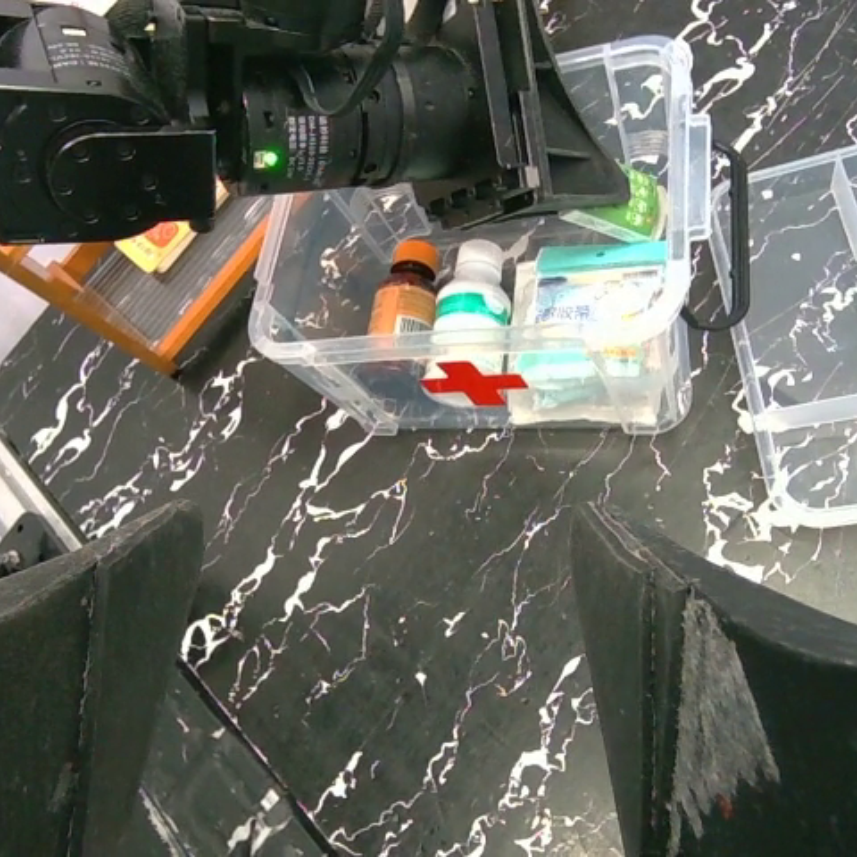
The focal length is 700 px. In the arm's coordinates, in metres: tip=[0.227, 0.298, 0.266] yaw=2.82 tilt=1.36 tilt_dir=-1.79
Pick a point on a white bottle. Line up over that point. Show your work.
White bottle: at (475, 304)
Where the gripper would land: (599, 665)
Error right in the picture ≈ -0.037 m
Error up in the picture ≈ 0.193 m
Picture right, in the arm's axes = (cos(yaw), sin(yaw)) = (cos(2.82), sin(2.82)) = (-0.949, 0.316)
Picture up, in the arm's axes = (-sin(yaw), cos(yaw)) = (-0.316, -0.949)
Move = error right × picture right + error up × picture up = -0.037 × (-0.949, 0.316) + 0.193 × (-0.316, -0.949) = (-0.026, -0.195) m
Goal = tip + move = (0.227, 0.298) + (-0.026, -0.195) = (0.201, 0.103) m
Length of the move = √((-0.026)² + (-0.195)²) = 0.197 m
Lined up before the move (within 0.02 m)? 0.197 ≥ 0.02, so no
